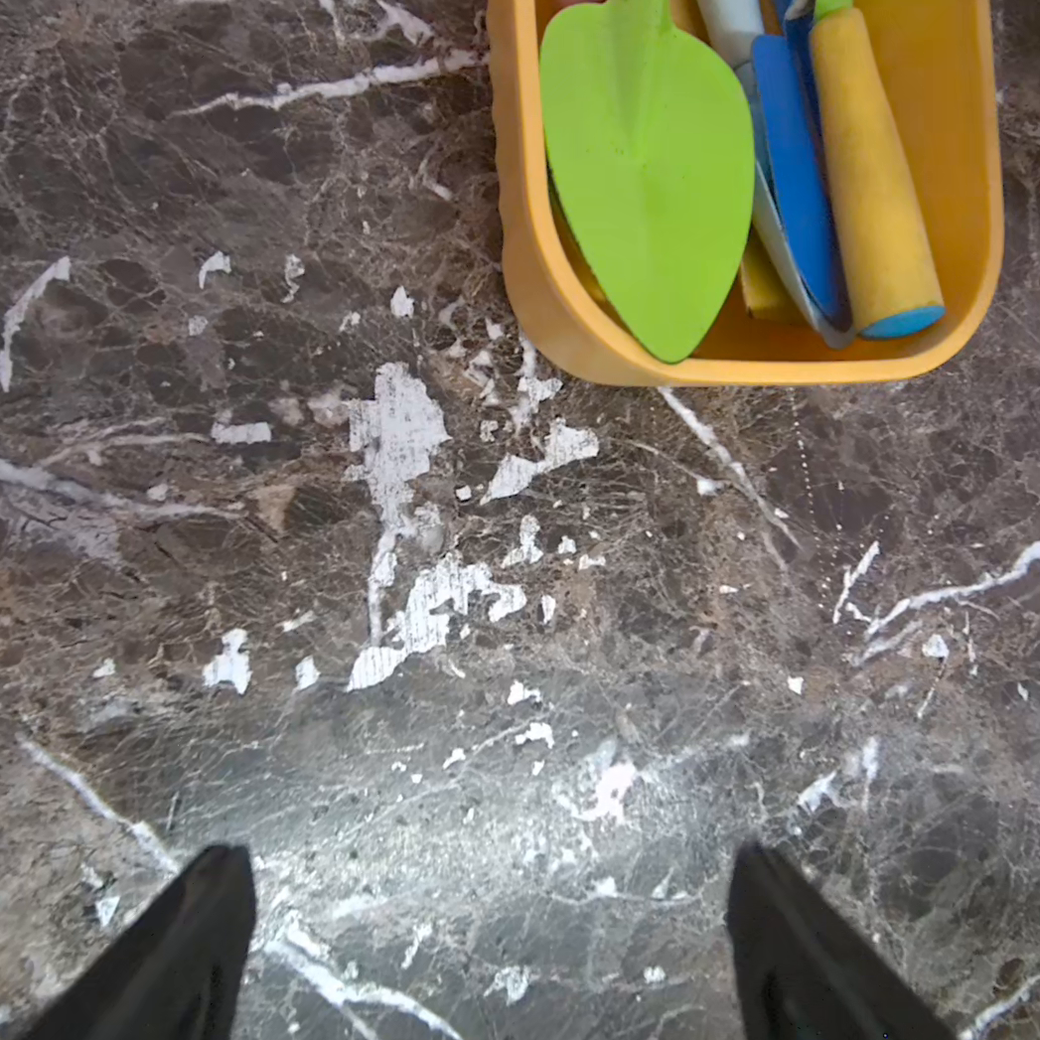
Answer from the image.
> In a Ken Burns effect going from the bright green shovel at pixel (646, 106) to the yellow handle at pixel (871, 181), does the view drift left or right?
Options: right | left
right
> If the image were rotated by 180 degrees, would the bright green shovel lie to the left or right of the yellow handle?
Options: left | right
right
